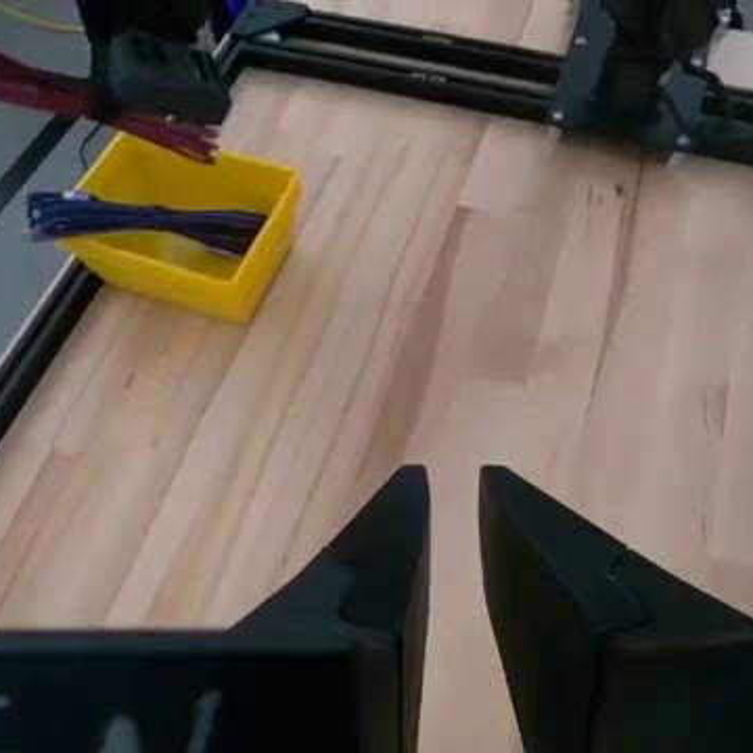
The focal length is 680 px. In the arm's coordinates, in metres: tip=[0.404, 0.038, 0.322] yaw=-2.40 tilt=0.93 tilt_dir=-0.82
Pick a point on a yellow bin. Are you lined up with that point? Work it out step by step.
Yellow bin: at (160, 264)
Spot straight below the gripper: (424, 733)
Gap right in the picture ≈ -0.173 m
Gap up in the picture ≈ 0.276 m
Picture right, in the arm's axes = (cos(yaw), sin(yaw)) = (cos(-2.40), sin(-2.40)) = (-0.737, -0.675)
Picture up, in the arm's axes = (-sin(yaw), cos(yaw)) = (0.675, -0.737)
Move = gap right * picture right + gap up * picture up = -0.173 * (-0.737, -0.675) + 0.276 * (0.675, -0.737) = (0.314, -0.087) m
Goal = tip + move = (0.404, 0.038) + (0.314, -0.087) = (0.718, -0.049) m
Length of the move = sqrt(0.314^2 + (-0.087)^2) = 0.326 m
Lined up (within 0.02 m)? 0.326 >= 0.02, so no
